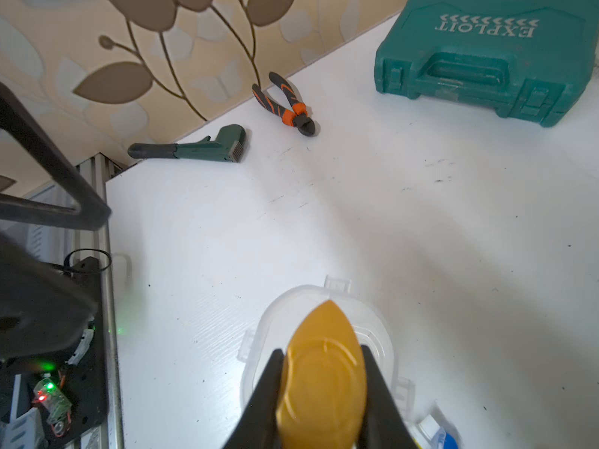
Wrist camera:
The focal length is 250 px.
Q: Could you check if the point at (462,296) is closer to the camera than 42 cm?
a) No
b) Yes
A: b
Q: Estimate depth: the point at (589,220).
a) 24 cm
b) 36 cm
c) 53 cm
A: a
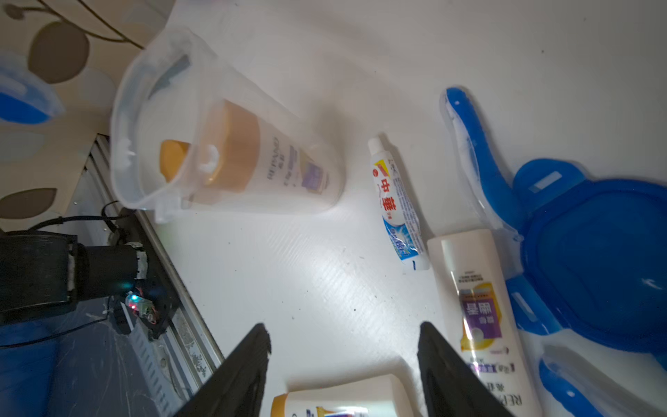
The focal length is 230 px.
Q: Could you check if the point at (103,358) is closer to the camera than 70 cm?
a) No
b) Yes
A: b
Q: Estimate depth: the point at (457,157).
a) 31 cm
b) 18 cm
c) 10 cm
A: b
